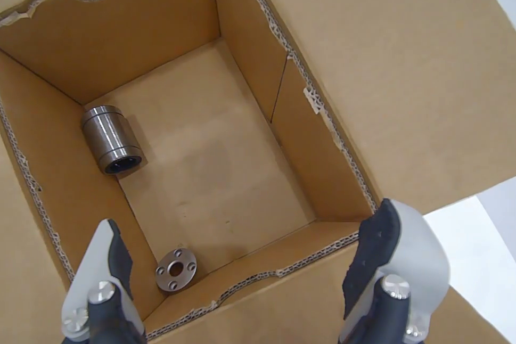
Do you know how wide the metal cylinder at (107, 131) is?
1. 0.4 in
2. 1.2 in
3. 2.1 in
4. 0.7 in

3

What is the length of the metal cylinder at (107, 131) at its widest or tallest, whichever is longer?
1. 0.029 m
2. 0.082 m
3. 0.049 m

2

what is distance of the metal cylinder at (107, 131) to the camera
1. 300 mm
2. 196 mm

1

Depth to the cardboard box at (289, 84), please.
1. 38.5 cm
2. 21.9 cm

2

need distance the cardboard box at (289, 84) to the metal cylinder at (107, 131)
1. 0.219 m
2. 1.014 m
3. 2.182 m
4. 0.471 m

1

